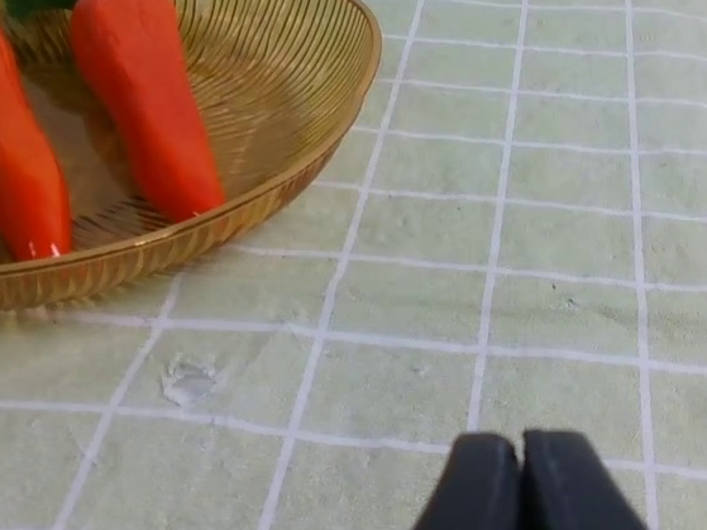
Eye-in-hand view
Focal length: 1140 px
Does the spot at <242, 281> sit beyond the 300 mm mark from the camera? Answer yes or no.
Answer: yes
Does the amber plate located at <306, 87> sit beyond the 690 mm mark from the camera? Answer yes or no.
Answer: no
Does the spot at <593, 309> sit beyond the 230 mm mark from the camera? Answer yes or no.
Answer: yes
Does the spot at <596, 84> sit beyond the 700 mm mark from the camera? Answer yes or no.
Answer: no
